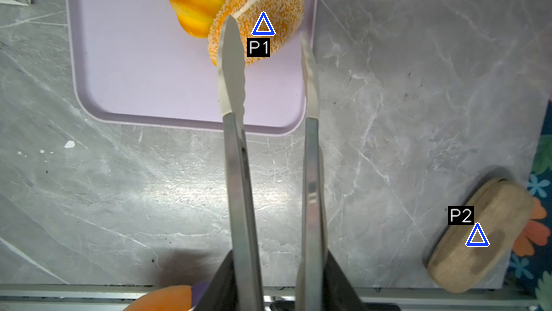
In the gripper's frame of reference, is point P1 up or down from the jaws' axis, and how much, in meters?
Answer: Up 0.092 meters.
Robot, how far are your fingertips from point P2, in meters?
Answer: Approx. 0.314 meters.
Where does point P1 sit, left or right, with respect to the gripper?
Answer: Left.
